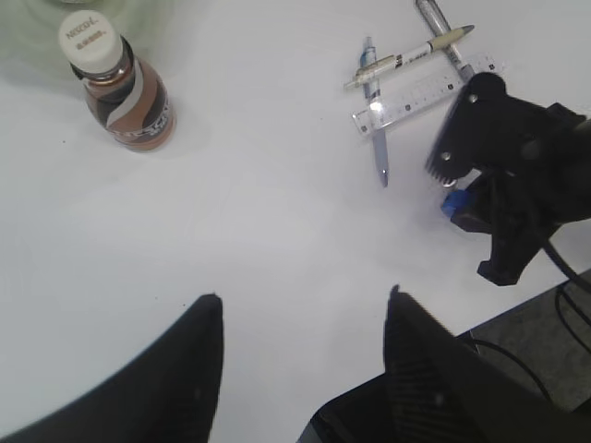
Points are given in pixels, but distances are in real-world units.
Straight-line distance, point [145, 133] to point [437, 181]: 274 millimetres.
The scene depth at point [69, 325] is 391 millimetres.
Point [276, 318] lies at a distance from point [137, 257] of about 136 millimetres.
